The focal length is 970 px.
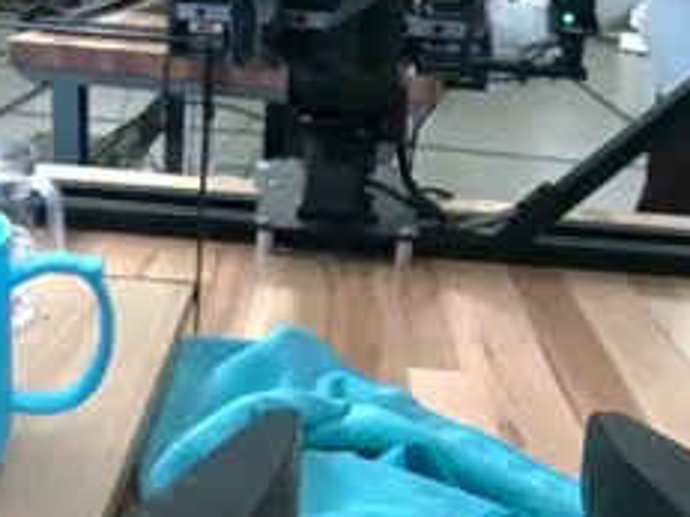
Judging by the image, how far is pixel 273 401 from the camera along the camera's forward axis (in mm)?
422

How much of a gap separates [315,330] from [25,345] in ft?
0.692

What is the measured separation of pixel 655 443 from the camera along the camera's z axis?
9.4 centimetres

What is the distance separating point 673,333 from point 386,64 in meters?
0.280

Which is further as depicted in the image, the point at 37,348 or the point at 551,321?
the point at 551,321

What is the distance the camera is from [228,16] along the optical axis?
2.081ft

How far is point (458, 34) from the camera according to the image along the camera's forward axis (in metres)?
0.556

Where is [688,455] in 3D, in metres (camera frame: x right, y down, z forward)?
(0.032, 0.019, 0.090)

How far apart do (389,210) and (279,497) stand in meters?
0.702

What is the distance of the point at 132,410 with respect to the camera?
0.411 metres

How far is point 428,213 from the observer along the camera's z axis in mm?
795

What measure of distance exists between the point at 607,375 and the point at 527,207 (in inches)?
8.80

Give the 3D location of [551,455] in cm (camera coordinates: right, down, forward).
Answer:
(10.6, 10.1, 49.2)

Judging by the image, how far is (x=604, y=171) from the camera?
2.519 ft

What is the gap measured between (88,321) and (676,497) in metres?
0.440

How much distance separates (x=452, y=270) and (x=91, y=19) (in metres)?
1.466

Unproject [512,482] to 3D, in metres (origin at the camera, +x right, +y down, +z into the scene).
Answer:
(0.076, 0.101, 0.431)

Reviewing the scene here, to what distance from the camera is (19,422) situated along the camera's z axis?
0.393 metres

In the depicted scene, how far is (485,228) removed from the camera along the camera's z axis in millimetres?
787
